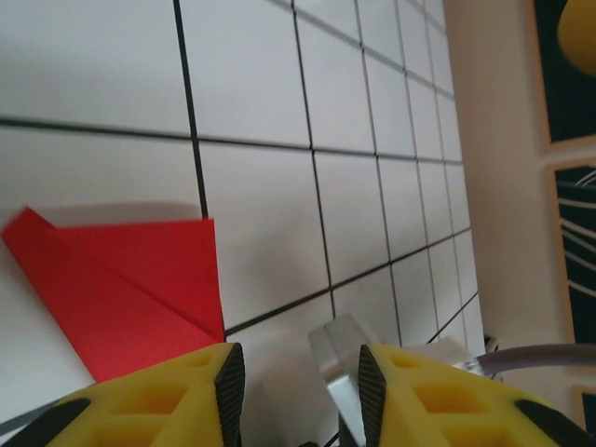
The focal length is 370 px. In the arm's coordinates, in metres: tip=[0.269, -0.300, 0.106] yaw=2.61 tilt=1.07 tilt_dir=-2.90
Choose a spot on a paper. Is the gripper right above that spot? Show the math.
Paper: pixel (122, 290)
Where the gripper would land: (125, 337)
Gap right in the image ≈ -0.003 m
Gap up in the image ≈ 0.019 m
Image right, in the arm's axes = (cos(yaw), sin(yaw)) = (cos(2.61), sin(2.61)) = (-0.862, 0.507)
Image up, in the arm's axes = (-sin(yaw), cos(yaw)) = (-0.507, -0.862)
Move = gap right * image right + gap up * image up = -0.003 * (-0.862, 0.507) + 0.019 * (-0.507, -0.862) = (-0.007, -0.018) m
Goal = tip + move = (0.269, -0.300) + (-0.007, -0.018) = (0.262, -0.318) m
Distance to move = sqrt((-0.007)^2 + (-0.018)^2) = 0.019 m
Lined up (within 0.02 m)? 0.019 < 0.02, so yes
